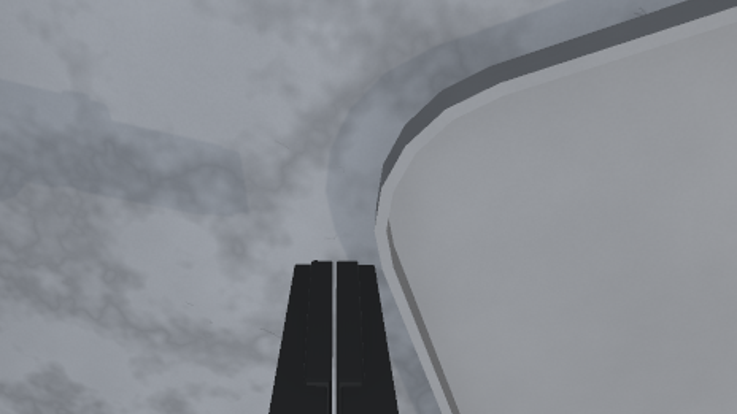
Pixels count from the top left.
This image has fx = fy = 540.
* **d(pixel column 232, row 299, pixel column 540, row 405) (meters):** 0.113
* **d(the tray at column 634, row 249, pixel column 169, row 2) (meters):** 0.144
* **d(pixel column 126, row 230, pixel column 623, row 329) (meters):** 0.160
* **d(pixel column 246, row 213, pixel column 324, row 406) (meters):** 0.084
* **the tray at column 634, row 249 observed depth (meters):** 0.159
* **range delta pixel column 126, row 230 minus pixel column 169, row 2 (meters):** 0.036
